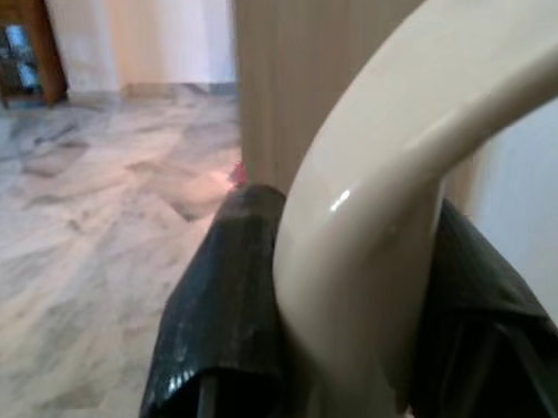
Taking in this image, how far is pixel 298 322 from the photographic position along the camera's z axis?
0.058 metres

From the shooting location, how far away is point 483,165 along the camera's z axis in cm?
81.7

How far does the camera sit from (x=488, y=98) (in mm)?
68

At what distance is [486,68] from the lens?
0.065m

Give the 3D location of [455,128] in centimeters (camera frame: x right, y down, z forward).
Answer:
(2.7, -1.2, 6.8)

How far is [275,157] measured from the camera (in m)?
0.868

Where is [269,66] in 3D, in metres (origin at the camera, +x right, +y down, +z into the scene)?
(-0.018, -0.258, 0.811)

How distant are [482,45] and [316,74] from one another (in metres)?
0.772

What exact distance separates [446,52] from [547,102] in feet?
0.063

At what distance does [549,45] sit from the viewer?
62mm

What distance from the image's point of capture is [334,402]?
0.064 m

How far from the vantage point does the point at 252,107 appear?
0.837 metres

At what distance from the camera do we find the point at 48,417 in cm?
90.3

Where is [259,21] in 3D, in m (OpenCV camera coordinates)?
(-0.035, -0.332, 0.790)
